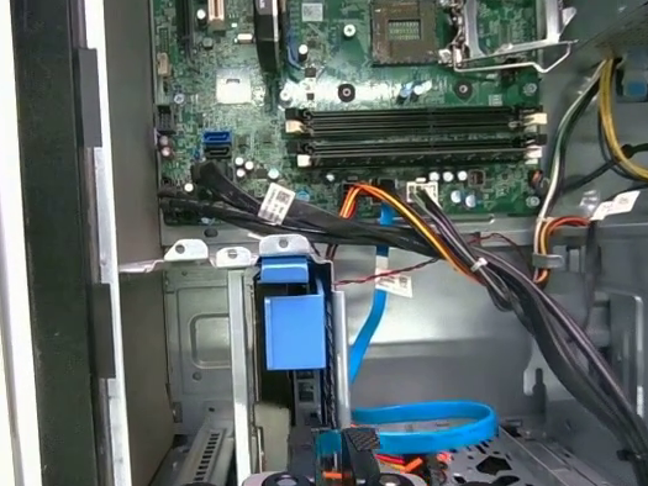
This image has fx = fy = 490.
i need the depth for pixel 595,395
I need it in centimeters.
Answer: Roughly 21.5 cm.
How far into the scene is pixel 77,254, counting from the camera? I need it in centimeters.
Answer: About 15.0 cm.
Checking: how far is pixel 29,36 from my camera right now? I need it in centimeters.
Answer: I'd say 14.9 cm.
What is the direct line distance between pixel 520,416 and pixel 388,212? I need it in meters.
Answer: ~0.181 m
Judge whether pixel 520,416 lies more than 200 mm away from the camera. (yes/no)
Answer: Yes.
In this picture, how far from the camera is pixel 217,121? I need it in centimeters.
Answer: About 30.8 cm.
